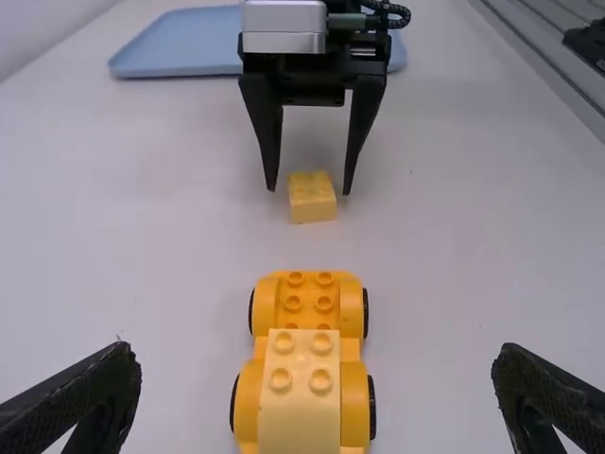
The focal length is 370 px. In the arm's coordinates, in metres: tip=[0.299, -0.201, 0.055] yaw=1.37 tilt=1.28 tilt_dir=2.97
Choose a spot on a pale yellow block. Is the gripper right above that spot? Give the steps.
Pale yellow block: at (301, 388)
Where the gripper would land: (329, 443)
Gap right in the image ≈ -0.010 m
Gap up in the image ≈ 0.017 m
Image right, in the arm's axes = (cos(yaw), sin(yaw)) = (cos(1.37), sin(1.37)) = (0.199, 0.980)
Image up, in the arm's axes = (-sin(yaw), cos(yaw)) = (-0.980, 0.199)
Move = gap right × image right + gap up × image up = -0.010 × (0.199, 0.980) + 0.017 × (-0.980, 0.199) = (-0.019, -0.006) m
Target = tip + move = (0.299, -0.201) + (-0.019, -0.006) = (0.280, -0.207) m
Distance to move = √((-0.019)² + (-0.006)²) = 0.01992 m
Lined up (within 0.02 m)? 0.01992 < 0.02, so yes
